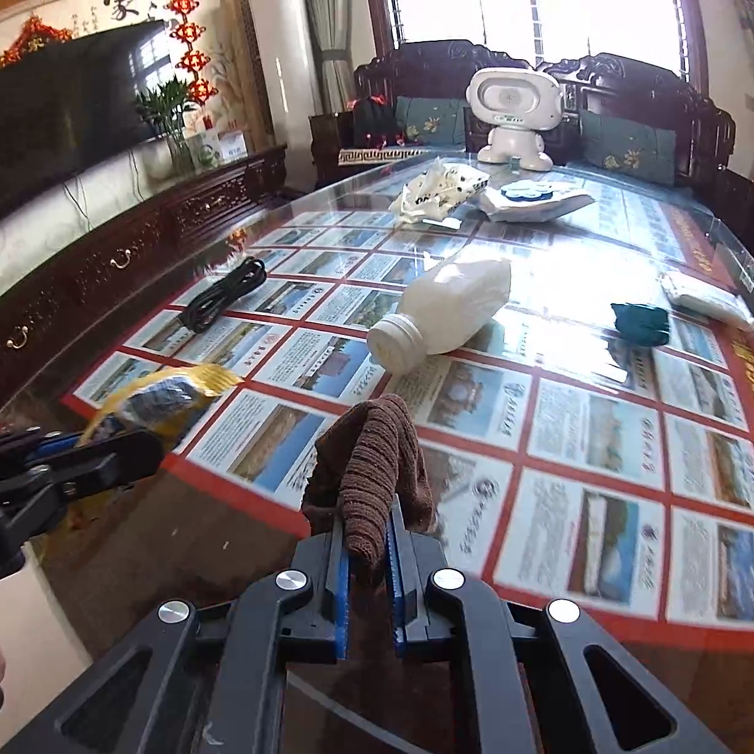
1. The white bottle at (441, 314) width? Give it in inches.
2.3 inches
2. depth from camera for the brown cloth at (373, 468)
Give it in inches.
4.4 inches
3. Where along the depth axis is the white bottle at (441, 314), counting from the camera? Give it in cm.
24.9 centimeters
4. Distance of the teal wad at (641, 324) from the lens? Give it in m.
0.246 meters
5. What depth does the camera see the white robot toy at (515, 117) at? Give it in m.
0.686 meters
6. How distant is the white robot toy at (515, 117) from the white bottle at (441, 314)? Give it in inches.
34.8 inches
